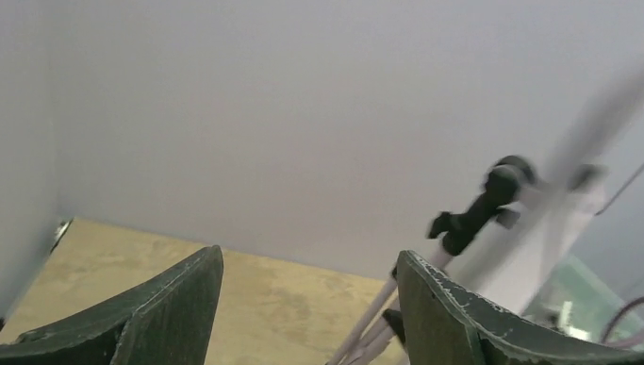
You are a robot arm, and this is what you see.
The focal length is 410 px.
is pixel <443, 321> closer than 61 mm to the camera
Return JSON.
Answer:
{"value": false}
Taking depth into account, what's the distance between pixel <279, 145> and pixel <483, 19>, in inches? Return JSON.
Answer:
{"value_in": 13.7}
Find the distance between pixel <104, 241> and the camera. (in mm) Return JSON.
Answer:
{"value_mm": 715}
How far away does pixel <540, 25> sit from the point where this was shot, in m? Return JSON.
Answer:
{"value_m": 0.553}
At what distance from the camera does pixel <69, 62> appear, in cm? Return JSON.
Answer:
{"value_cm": 56.7}
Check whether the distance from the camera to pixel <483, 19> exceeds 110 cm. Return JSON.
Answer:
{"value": false}
